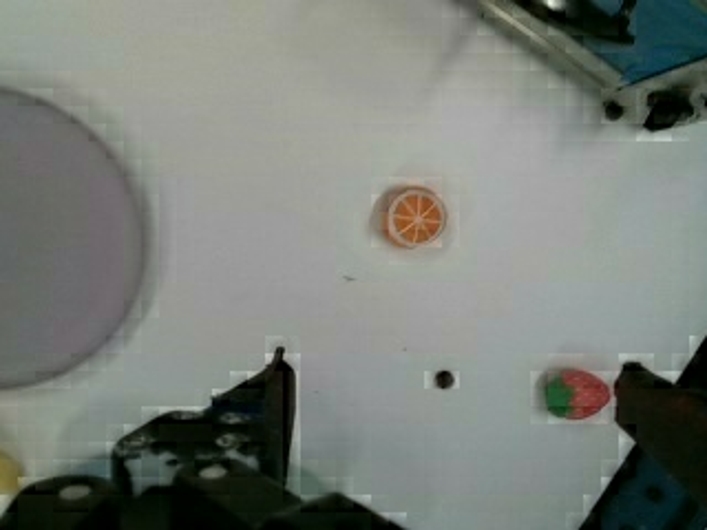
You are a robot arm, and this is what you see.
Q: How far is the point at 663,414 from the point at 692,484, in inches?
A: 0.7 inches
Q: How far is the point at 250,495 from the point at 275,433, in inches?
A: 0.9 inches
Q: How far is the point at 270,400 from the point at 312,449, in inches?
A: 15.5 inches
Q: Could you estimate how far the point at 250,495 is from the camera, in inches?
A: 3.8 inches
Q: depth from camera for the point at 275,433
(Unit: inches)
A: 4.6 inches
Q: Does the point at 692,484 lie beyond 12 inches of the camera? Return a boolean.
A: false
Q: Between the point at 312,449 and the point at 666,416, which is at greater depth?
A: the point at 312,449
